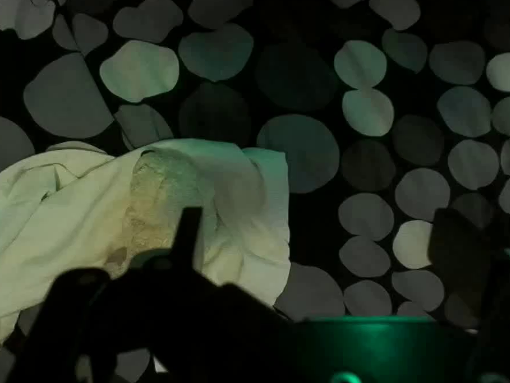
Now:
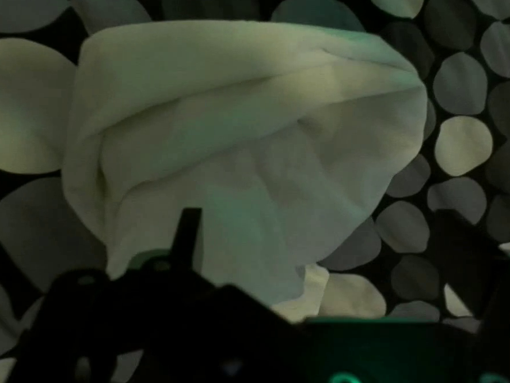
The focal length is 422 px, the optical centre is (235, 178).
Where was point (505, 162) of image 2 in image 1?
hidden
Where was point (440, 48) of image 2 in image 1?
[403, 162]
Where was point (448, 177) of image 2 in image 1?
[406, 269]
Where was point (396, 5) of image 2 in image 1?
[368, 125]
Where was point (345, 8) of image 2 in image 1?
[322, 126]
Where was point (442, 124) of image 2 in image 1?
[401, 226]
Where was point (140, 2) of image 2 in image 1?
[163, 116]
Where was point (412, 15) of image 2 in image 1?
[381, 134]
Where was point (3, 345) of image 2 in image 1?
hidden
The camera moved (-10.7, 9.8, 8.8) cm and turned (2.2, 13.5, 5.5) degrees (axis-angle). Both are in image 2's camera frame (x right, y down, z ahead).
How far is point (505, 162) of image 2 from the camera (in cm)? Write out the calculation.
Same point in image 1: hidden, so can't triangulate
Estimated depth ≈ 38.0 cm
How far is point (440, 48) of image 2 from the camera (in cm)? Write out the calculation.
Same point in image 1: (403, 162)
Lens distortion: small
Corrected for the turn = (403, 162) rotated by (-2.2, -13.5, -5.5) degrees = (294, 168)
Disparity in x = 294 − 440 = -146 px
Pixels from centre = 294 − 235 = 59 px
Depth = (focal length × move right − pixels from centre × move ahead) / disparity = (422 × (-10.7) − 59 × 8.8) / (-146) = (-4515.4 − 519.2) / (-146) = -5034.6 / (-146) = 34.5 cm
